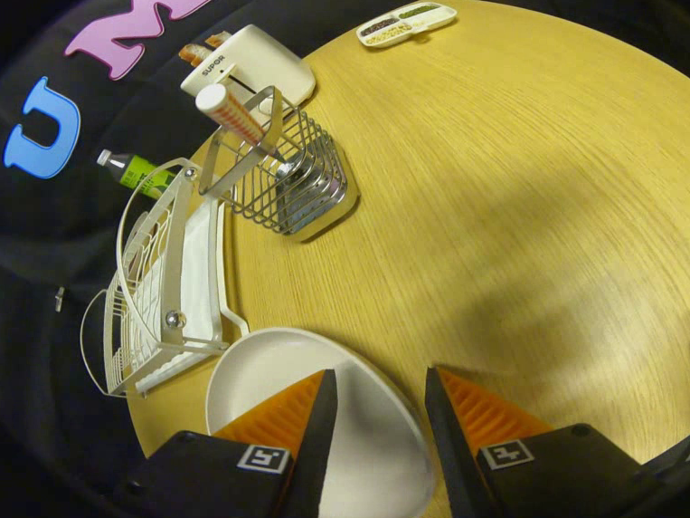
- depth of the wooden table located at x=518, y=194: 0.134 m.
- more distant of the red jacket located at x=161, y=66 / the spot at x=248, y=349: No red jacket in view.
- green bottle in view: True.
- white dish rack (x, y): x=165, y=302
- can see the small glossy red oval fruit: False.
